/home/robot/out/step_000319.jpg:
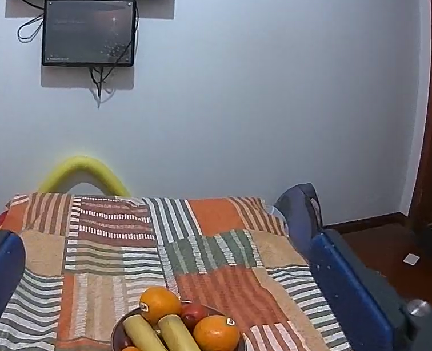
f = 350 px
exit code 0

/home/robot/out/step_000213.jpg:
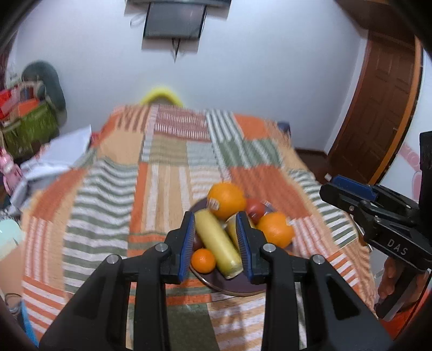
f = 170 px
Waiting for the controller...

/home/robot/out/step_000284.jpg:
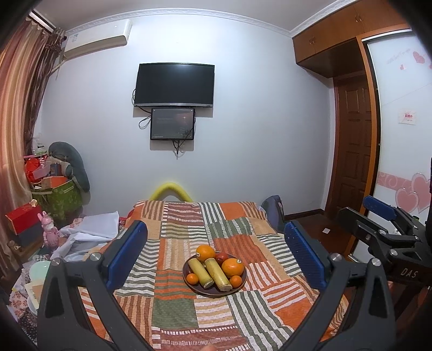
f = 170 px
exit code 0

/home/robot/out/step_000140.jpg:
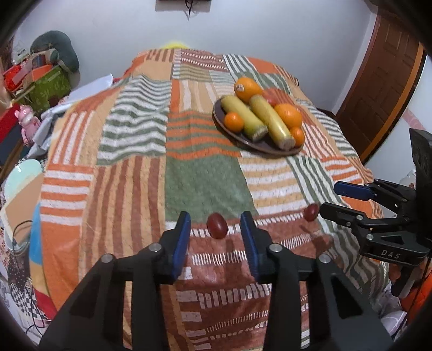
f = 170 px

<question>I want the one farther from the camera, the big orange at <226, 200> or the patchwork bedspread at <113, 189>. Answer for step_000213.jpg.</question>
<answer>The patchwork bedspread is deeper.</answer>
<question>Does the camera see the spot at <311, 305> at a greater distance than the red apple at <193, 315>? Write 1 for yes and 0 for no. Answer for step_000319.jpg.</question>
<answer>1</answer>
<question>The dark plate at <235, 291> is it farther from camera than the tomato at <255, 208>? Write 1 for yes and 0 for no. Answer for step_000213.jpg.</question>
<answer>0</answer>
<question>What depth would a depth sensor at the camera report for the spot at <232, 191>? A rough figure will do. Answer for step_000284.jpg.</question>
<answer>Maybe 174 centimetres.</answer>
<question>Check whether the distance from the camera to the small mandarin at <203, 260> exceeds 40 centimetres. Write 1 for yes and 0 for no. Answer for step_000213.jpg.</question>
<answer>0</answer>
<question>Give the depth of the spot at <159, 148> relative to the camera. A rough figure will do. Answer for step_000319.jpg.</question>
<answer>Estimated at 162 centimetres.</answer>
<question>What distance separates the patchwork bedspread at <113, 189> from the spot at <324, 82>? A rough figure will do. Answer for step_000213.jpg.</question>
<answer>Roughly 199 centimetres.</answer>
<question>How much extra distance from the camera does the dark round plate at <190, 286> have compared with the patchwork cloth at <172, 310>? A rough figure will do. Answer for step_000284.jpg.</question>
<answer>It's 8 centimetres deeper.</answer>
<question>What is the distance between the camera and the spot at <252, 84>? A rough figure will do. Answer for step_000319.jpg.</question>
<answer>Maybe 168 centimetres.</answer>
